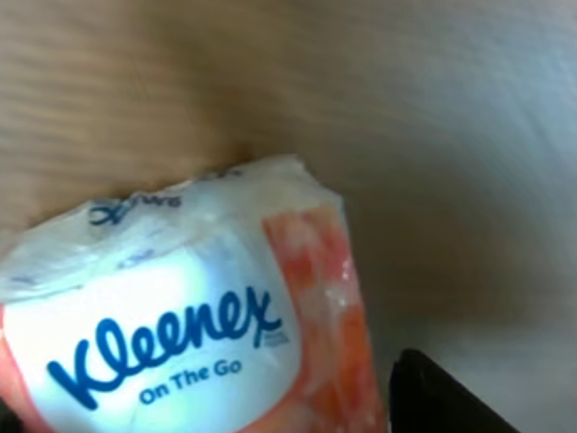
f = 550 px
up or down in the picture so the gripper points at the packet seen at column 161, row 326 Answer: Up
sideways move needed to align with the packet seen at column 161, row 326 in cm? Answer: Left by 0.8 centimeters
